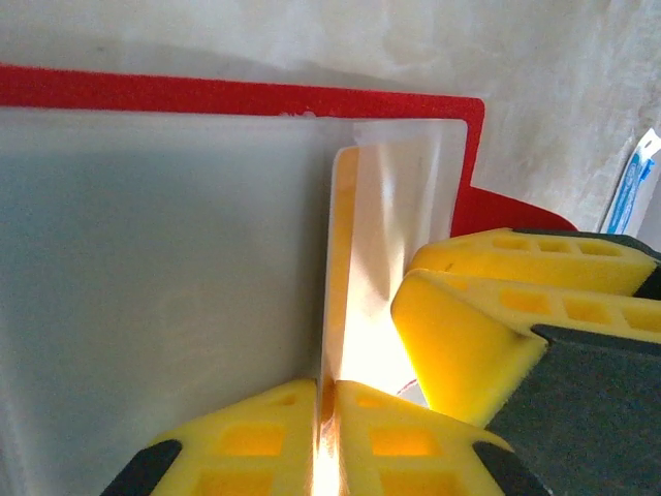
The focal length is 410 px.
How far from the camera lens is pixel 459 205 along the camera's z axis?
14.0 centimetres

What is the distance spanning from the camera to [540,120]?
0.576 feet

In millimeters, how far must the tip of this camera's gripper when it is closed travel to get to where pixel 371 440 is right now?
29

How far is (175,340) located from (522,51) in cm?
15.0

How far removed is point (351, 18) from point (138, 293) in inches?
2.80

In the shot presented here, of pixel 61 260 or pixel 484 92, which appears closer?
pixel 61 260

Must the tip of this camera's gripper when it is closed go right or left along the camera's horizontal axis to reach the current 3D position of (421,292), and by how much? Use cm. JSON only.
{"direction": "right", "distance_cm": 2.4}

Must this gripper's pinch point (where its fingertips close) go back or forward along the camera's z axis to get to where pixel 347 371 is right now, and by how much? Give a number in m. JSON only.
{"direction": "forward", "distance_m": 0.026}

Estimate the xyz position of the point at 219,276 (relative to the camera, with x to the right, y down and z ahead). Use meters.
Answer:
(-0.020, 0.005, 0.080)

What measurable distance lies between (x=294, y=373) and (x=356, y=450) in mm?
44

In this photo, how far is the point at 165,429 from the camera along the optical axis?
81 mm

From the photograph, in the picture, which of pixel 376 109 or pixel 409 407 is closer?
pixel 409 407

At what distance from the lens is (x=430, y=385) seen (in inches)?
3.88

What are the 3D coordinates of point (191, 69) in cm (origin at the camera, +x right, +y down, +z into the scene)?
(-2.2, -3.0, 6.7)

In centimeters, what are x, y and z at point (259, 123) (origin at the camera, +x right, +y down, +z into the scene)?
(-1.2, -2.4, 7.6)

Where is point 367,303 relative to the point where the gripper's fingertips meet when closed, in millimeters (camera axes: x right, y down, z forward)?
(12, -19, 23)

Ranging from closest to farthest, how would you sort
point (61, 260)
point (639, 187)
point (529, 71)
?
point (61, 260) → point (529, 71) → point (639, 187)

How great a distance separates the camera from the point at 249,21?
0.071 meters

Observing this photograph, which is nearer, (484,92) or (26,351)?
(26,351)

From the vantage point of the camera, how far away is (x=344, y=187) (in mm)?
93

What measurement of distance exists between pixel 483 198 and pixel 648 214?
52.5 centimetres

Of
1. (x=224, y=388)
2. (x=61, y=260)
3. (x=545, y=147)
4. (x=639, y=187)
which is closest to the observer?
(x=61, y=260)

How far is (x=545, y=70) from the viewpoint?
0.539 ft

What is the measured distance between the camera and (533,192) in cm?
19.7

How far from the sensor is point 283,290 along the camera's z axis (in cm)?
9.3

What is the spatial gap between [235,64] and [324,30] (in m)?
0.023

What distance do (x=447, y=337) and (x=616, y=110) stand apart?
0.253m
